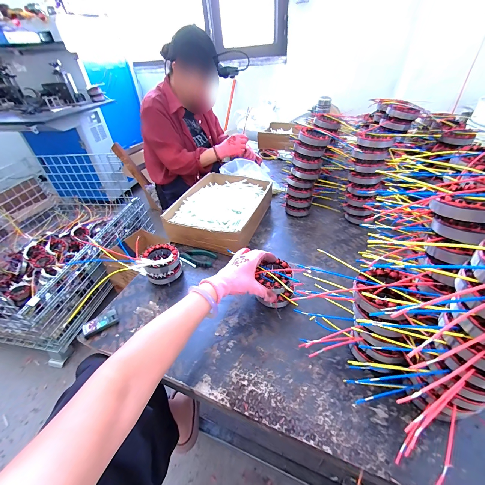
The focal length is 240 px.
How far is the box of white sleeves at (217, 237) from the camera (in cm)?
77.0
